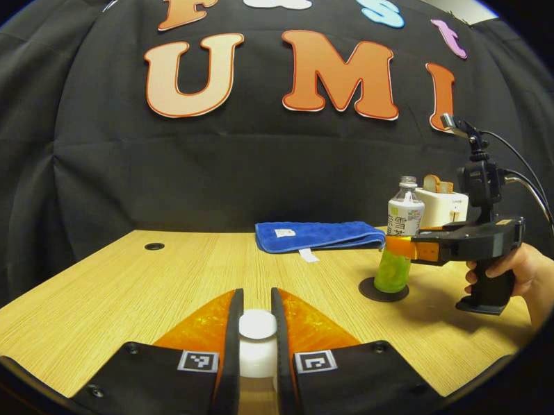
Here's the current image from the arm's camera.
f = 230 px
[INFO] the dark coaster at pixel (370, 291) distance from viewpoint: 361 millimetres
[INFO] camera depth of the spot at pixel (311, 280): 424 millimetres
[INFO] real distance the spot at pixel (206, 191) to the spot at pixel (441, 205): 684 millimetres
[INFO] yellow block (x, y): yellow block not found
